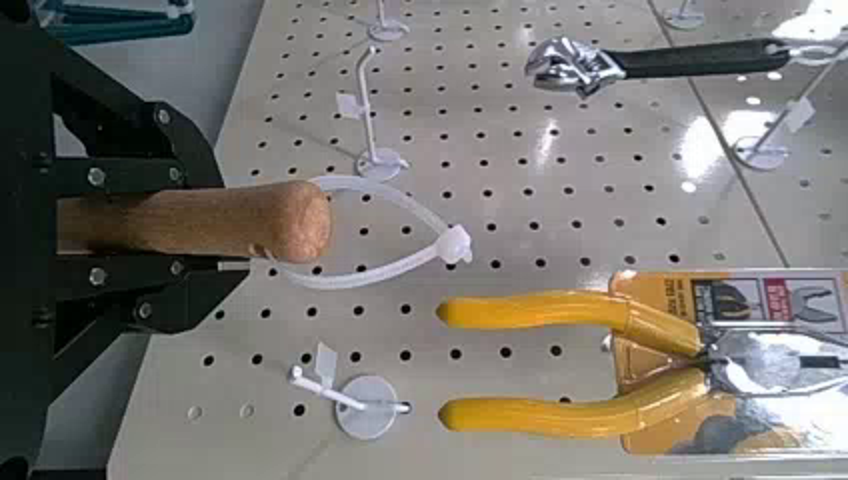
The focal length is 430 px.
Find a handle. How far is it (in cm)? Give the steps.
Pixel: (619, 415)
Opposite edges: (449, 429), (704, 394)
Apparent size = sqrt((704 - 449)**2 + (429 - 394)**2) = 257 px
Real size ~ 9.5 cm
Distance = focal length * real size / apparent size = 430 * 9.5 / 257 = 15.9 cm
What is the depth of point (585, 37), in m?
0.404
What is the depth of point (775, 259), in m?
0.276
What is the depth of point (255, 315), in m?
0.267
